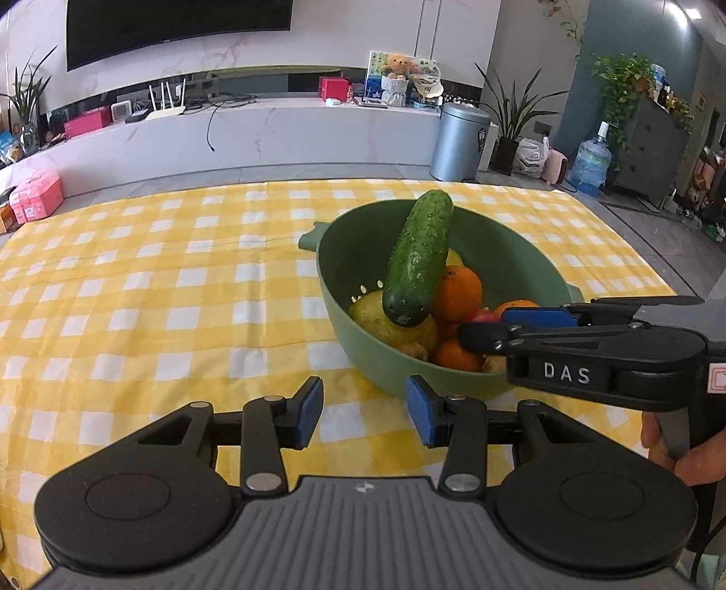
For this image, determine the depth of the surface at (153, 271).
about 12.0 inches

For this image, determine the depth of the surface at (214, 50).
about 47.4 inches

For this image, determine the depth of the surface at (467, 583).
about 1.4 inches

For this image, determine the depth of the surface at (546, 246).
about 17.4 inches

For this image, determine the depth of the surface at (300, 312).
about 11.5 inches

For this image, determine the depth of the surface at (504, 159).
about 72.3 inches

